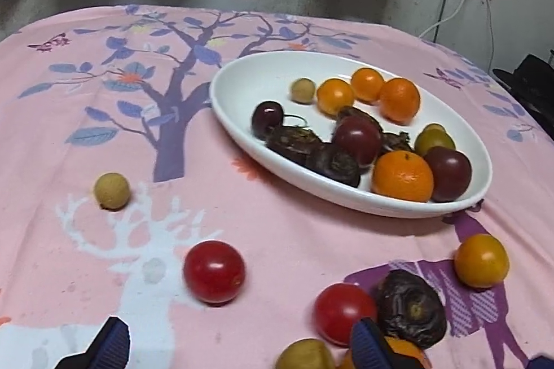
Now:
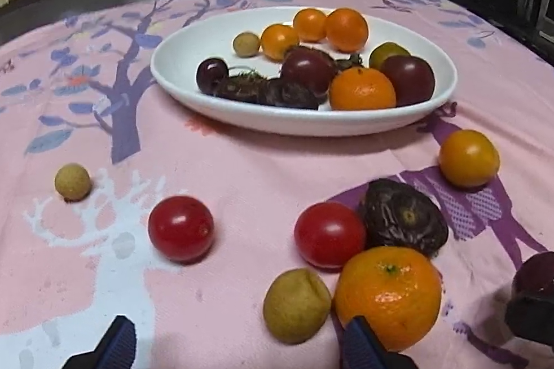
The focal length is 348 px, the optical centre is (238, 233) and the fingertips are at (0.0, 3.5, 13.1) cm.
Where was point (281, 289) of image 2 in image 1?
[297, 356]
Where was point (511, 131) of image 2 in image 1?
[525, 238]
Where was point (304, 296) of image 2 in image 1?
[315, 367]
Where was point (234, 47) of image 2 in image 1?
[291, 90]
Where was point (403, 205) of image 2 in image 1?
[413, 299]
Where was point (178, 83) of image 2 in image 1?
[233, 118]
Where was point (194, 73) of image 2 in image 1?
[250, 112]
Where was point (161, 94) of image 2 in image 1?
[213, 121]
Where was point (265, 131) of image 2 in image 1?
[308, 192]
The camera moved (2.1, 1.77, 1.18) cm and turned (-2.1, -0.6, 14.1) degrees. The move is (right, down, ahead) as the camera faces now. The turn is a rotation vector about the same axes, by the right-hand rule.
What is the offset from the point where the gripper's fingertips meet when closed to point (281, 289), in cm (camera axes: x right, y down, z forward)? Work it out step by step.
Same point in image 1: (297, 356)
Lens distortion: too large to triangulate
Depth ≈ 12.8 cm
Right of the camera = (x − centre x) × depth ÷ focal length = (281 − 238) × 12.8 ÷ 348 = 1.6 cm
Down from the camera = (y − centre y) × depth ÷ focal length = (289 − 233) × 12.8 ÷ 348 = 2.1 cm
From the fingertips = (right, down, depth) − fingertips = (1.6, 2.1, 12.8) − (0.0, 3.5, 13.1) = (1.6, -1.4, -0.3) cm
If I closed now, would that point be between the fingertips? maybe
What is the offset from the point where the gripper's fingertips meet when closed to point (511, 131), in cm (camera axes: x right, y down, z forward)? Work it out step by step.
Same point in image 1: (525, 238)
Lens distortion: too large to triangulate
Depth ≈ 20.1 cm
Right of the camera ≈ 21.3 cm
Down from the camera ≈ -8.0 cm
From the fingertips = (right, down, depth) − fingertips = (21.3, -8.0, 20.1) − (0.0, 3.5, 13.1) = (21.3, -11.5, 7.0) cm
If I closed now, would that point be between the fingertips? no
